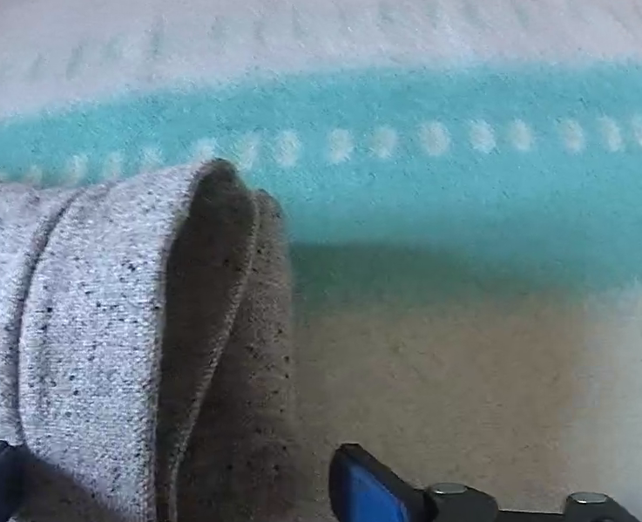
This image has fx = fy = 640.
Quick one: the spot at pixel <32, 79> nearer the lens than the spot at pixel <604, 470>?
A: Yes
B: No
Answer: B
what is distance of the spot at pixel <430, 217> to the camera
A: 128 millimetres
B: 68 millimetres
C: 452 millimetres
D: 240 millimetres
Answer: D
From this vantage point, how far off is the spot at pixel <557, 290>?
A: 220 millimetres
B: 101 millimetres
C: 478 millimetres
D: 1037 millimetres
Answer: A
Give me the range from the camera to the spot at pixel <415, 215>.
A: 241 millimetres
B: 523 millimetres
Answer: A
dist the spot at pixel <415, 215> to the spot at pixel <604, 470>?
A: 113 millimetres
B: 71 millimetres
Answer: A
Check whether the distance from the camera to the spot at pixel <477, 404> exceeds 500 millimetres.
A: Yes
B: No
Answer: B
